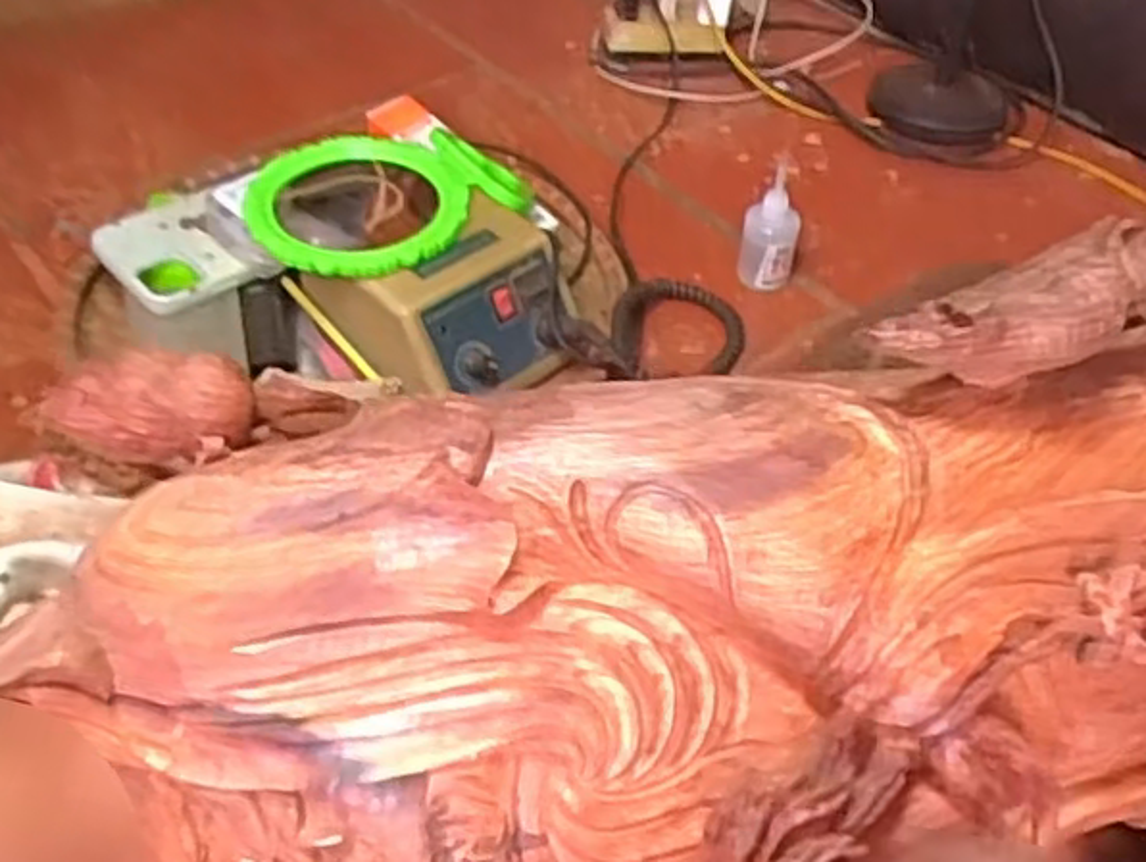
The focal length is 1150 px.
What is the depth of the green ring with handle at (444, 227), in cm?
70.0
